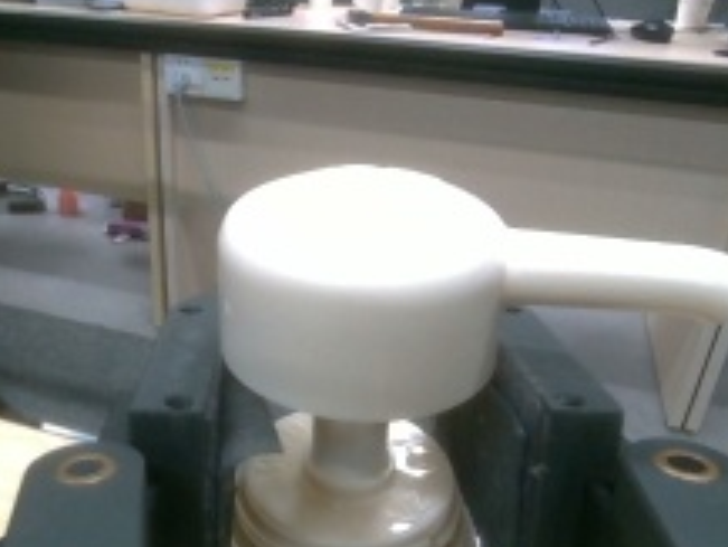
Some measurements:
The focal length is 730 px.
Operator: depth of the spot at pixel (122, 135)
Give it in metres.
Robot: 1.61
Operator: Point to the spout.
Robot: (645, 273)
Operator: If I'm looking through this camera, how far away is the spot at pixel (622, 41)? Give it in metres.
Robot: 1.45
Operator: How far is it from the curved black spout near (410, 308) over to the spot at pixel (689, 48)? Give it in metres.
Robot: not visible
